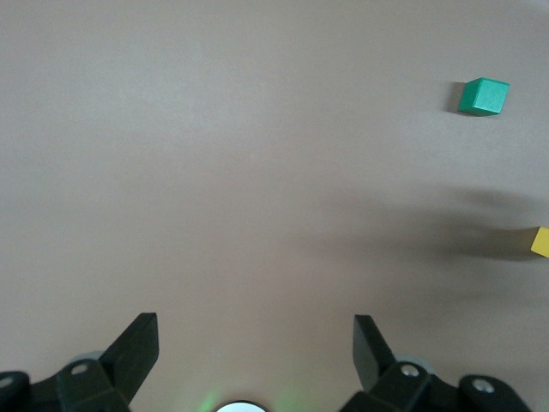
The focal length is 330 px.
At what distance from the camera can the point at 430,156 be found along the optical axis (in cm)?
61.1

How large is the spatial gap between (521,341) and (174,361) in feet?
2.377

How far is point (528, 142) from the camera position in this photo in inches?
23.68

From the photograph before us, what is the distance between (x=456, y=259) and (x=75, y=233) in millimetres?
754

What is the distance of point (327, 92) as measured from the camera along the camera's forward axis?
594mm

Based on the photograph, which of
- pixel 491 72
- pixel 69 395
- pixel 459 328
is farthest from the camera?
pixel 459 328

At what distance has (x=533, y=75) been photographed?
579 millimetres

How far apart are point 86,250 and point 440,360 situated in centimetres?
76.1

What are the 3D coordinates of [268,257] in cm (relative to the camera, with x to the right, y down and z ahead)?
(-1.7, 9.3, 65.5)

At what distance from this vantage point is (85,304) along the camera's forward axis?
686mm

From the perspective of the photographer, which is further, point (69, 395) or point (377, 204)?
point (377, 204)

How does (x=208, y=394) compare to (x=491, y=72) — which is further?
(x=208, y=394)

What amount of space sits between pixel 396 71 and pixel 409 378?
23.29 inches

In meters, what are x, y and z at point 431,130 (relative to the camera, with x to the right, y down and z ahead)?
(0.280, -0.145, 0.602)

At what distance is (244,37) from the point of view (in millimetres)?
579

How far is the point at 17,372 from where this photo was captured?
110 mm

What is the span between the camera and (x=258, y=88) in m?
0.595
